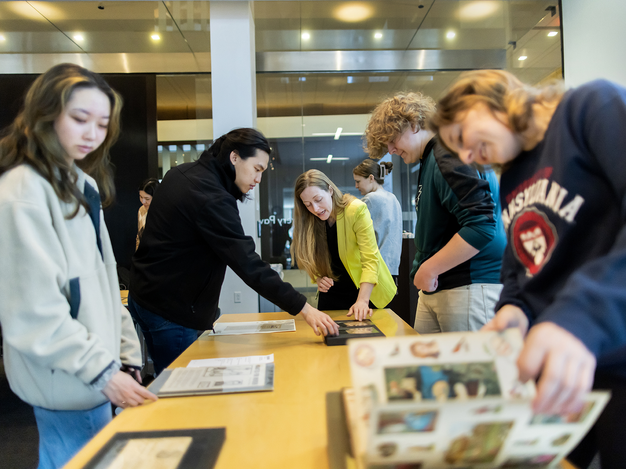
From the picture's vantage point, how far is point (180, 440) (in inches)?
31.9

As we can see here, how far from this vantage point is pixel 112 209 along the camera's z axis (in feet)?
16.7

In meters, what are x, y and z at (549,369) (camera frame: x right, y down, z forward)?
(0.27, 0.16, 0.48)

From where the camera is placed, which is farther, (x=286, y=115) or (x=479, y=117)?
(x=286, y=115)

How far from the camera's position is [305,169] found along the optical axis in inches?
192

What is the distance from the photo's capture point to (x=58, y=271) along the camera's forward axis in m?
0.93

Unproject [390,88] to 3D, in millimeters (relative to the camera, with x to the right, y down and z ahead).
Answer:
(922, -1730, 4983)

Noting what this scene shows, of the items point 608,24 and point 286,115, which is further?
point 286,115

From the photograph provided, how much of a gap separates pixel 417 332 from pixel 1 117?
5685 mm

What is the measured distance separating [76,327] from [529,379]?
0.89 m

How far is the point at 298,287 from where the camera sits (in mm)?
4894

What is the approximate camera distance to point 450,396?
53 centimetres

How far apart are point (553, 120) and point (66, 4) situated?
210 inches

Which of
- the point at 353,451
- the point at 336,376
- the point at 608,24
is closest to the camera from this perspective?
the point at 353,451

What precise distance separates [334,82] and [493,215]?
394cm

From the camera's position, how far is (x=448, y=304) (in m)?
1.54

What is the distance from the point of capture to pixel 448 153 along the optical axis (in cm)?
144

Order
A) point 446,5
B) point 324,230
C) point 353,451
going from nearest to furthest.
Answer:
point 353,451 < point 324,230 < point 446,5

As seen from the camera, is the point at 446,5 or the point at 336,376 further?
the point at 446,5

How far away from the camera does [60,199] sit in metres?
0.98

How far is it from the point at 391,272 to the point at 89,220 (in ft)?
8.54

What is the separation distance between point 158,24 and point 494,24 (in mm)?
3583

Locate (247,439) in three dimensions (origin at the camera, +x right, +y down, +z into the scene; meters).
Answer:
(-0.13, 0.40, 0.84)
